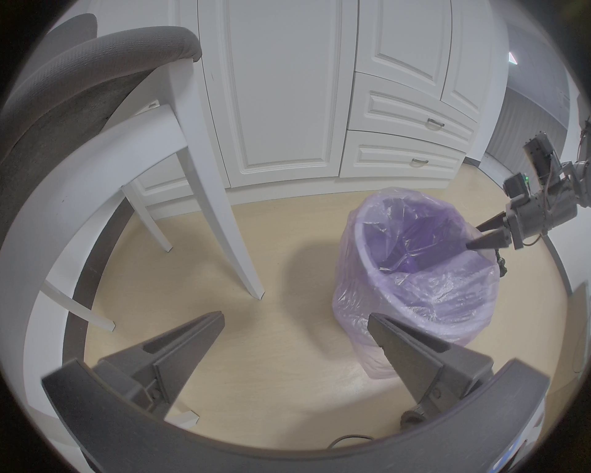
Could you figure out which of the surface at (x=393, y=213) and the surface at (x=245, y=341) is farther away? Answer in a sentence.

The surface at (x=245, y=341) is more distant.

What's the distance from my viewpoint to the surface at (x=277, y=296)? Tell me briefly.

About 376mm from the camera.

Please identify which of the surface at (x=284, y=163) and the surface at (x=323, y=329) is nearest the camera. Answer in a sentence.

The surface at (x=323, y=329) is closest.

